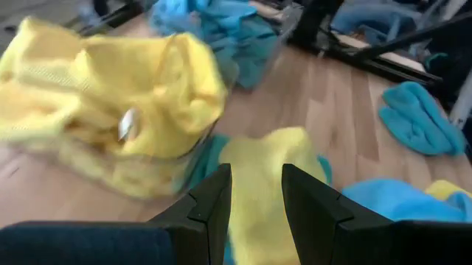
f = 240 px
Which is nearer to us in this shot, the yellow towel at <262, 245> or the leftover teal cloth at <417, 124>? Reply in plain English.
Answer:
Of the yellow towel at <262, 245> and the leftover teal cloth at <417, 124>, the camera is closer to the yellow towel.
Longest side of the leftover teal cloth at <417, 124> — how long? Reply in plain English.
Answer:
The true length of the leftover teal cloth at <417, 124>, not its pixel size, is 16.1 cm.
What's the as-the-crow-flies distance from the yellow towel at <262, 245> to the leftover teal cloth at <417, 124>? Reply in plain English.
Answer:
The direct distance between the yellow towel at <262, 245> and the leftover teal cloth at <417, 124> works out to 40.1 cm.
